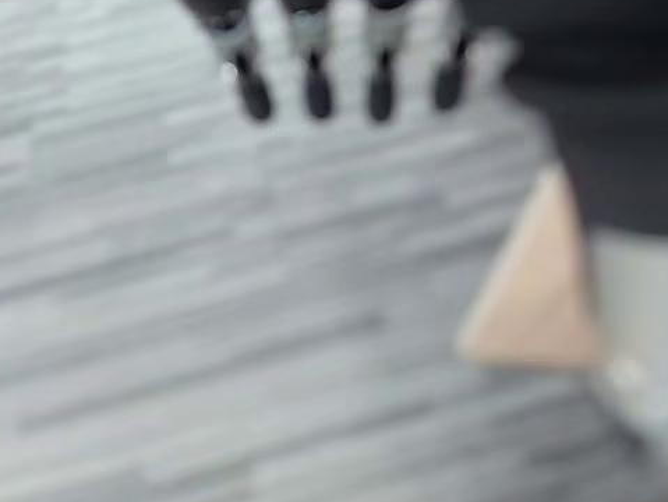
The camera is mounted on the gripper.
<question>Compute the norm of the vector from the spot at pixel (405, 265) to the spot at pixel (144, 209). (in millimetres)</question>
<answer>Just about 378 mm.</answer>
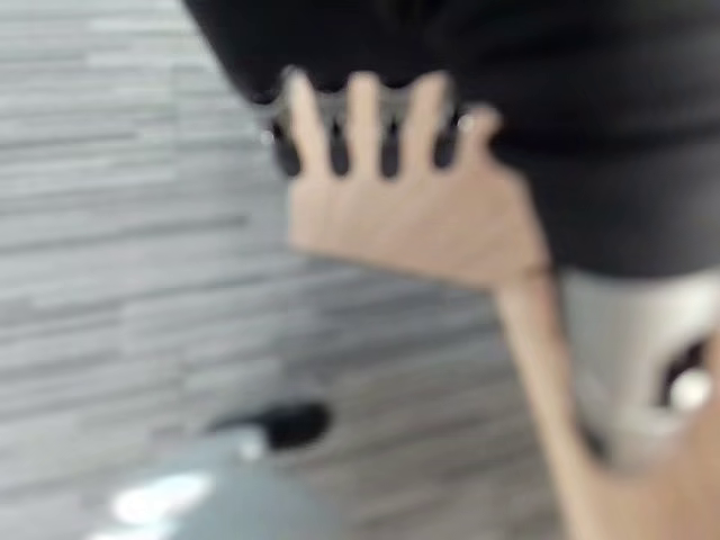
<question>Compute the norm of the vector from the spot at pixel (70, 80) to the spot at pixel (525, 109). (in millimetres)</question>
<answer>Just about 815 mm.</answer>
